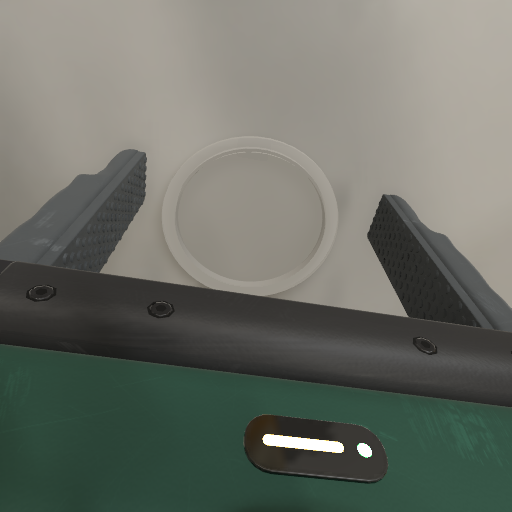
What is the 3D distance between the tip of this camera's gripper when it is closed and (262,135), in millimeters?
50

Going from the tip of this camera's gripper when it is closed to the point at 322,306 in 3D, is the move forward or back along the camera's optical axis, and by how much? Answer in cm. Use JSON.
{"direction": "back", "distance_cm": 10.5}

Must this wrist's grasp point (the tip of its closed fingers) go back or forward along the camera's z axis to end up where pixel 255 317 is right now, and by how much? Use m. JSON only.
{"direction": "back", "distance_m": 0.112}

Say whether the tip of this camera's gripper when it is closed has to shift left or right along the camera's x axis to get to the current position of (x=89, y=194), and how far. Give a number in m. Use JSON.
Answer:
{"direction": "left", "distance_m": 0.058}

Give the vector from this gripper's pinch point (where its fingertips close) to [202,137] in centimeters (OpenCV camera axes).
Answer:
(-3.4, -3.8, 3.2)

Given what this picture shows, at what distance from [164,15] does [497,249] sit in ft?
0.795

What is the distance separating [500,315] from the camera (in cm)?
10.7

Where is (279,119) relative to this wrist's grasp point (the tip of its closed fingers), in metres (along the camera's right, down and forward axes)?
(0.009, -0.047, 0.027)

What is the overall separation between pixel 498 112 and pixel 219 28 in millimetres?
155

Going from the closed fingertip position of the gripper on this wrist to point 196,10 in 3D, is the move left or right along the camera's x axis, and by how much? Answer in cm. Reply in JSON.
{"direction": "left", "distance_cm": 3.2}

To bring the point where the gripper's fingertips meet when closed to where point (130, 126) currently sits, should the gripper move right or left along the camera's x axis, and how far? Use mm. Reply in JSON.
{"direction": "left", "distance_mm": 73}

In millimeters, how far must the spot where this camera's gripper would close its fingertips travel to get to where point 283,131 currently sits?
52

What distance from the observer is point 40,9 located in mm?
184

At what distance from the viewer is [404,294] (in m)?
0.147

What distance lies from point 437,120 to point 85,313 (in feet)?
0.695

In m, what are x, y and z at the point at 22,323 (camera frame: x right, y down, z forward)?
(-0.037, 0.011, 0.060)

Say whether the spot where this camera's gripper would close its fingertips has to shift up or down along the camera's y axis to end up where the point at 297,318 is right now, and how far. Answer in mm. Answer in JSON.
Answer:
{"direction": "down", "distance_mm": 40}

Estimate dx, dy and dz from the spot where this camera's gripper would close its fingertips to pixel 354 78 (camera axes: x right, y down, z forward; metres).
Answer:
(0.048, -0.064, 0.016)

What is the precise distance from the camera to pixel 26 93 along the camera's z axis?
0.203m

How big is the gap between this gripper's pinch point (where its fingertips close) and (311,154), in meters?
0.055
